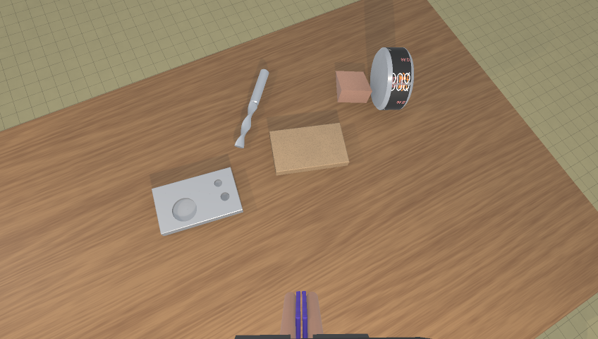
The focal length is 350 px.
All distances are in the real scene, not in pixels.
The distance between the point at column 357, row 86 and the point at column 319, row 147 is 10.8 cm.
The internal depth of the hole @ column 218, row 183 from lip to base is 0.4 cm.
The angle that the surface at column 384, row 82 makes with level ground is 89 degrees.
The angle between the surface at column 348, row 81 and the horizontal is 30 degrees.
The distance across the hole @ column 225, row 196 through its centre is 1.1 cm.
